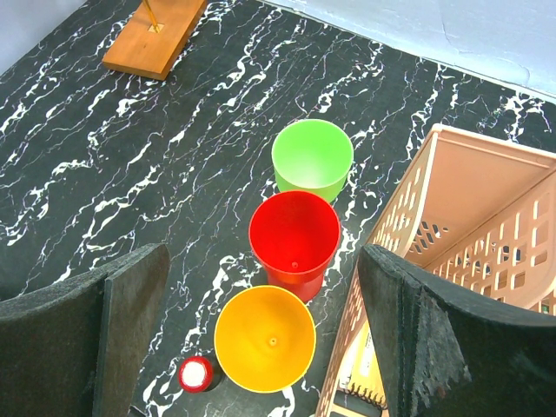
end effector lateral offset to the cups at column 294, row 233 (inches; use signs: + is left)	-1.1
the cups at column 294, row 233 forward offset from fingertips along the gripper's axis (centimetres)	14.5
